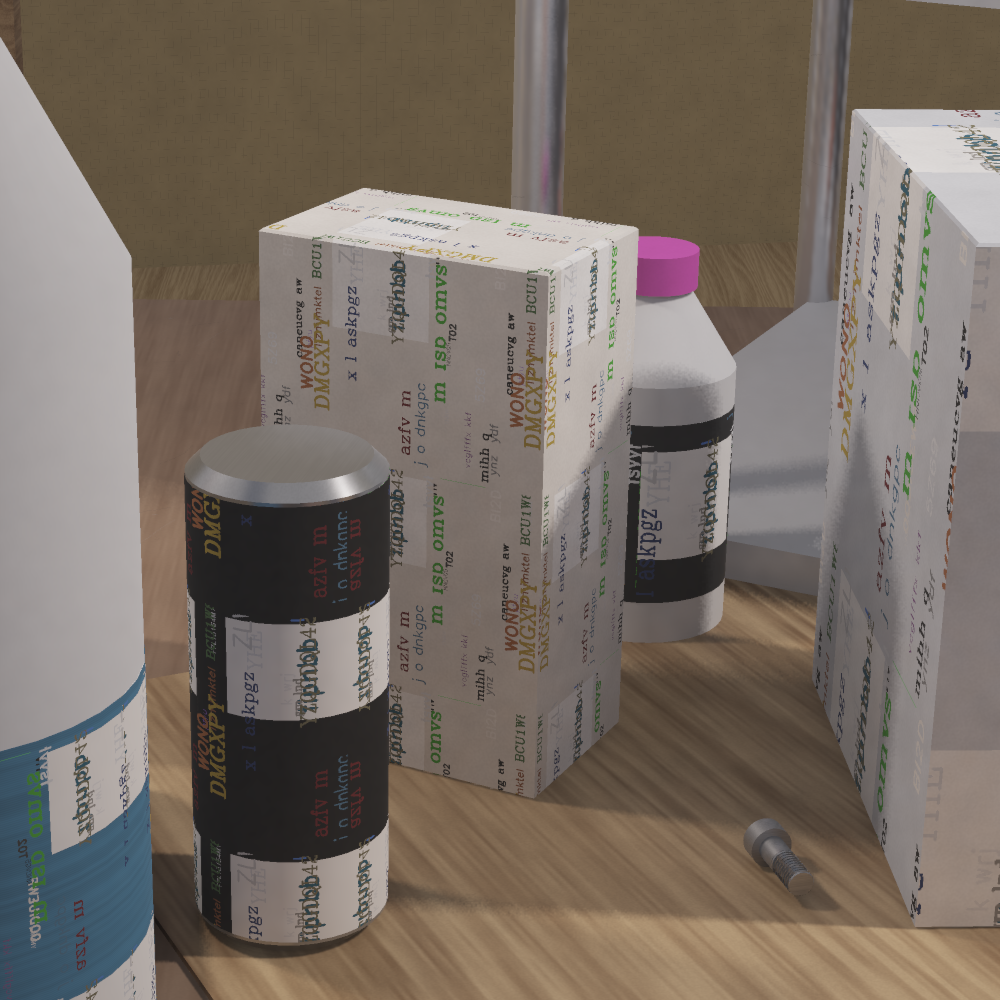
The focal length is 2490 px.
Prompt: Could you estimate how far the bolt at <777, 855> is from the camera? Tell me briefly.
Response: 704mm.

Prompt: How far does the camera sit from the spot at pixel <186, 142>? Tell me briefly.
Response: Approximately 3948mm.

Prompt: Please tell me the depth of the box at <475, 456> as seen from the camera. Answer in a sentence.
Response: It's roughly 723mm from the lens.

Prompt: Next: the spot at pixel <957, 906> or the spot at pixel <745, 471>, which is closer to the camera? Answer in a sentence.
Response: The spot at pixel <957, 906> is closest.

Prompt: Checking: how far is the spot at pixel <251, 408> from my camera right now? Tell me briefly.
Response: Around 1099mm.

